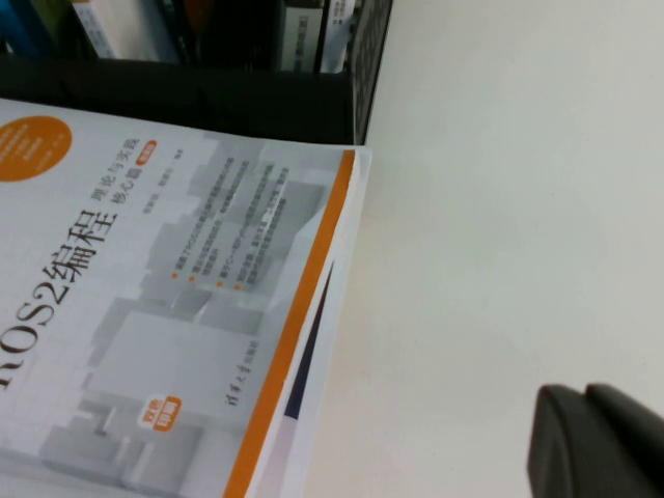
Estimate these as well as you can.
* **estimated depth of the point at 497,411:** 305 millimeters.
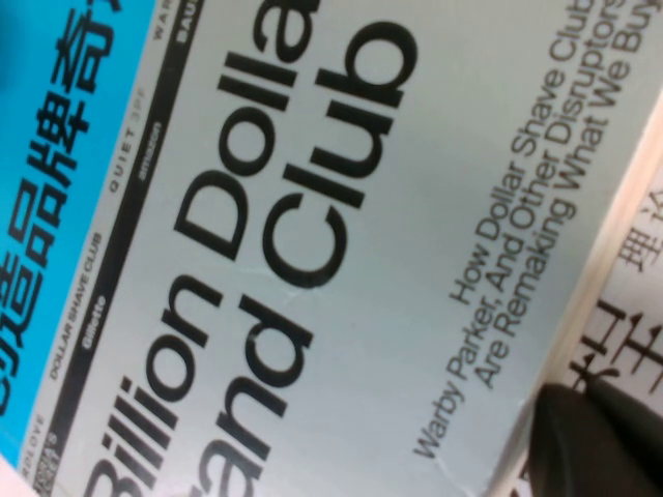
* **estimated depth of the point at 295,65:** 126 millimeters.
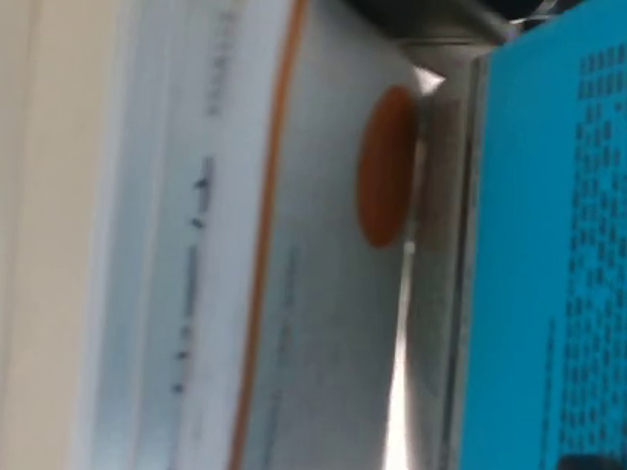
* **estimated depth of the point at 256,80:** 221 millimeters.
